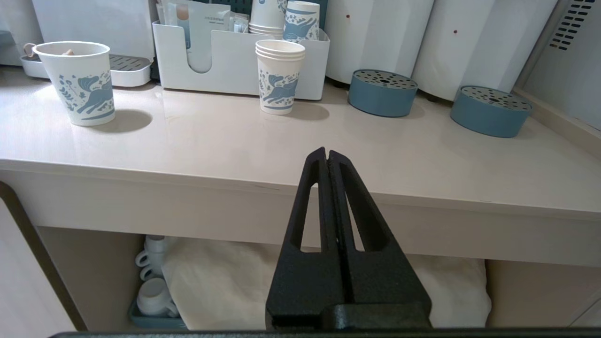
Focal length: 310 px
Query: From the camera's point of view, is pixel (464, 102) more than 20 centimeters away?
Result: Yes.
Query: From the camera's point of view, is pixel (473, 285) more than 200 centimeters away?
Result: No.
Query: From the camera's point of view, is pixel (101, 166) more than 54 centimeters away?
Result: No.
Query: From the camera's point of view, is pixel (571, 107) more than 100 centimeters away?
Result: No.
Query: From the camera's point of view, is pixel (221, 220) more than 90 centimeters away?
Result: No.
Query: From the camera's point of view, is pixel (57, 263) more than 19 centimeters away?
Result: Yes.
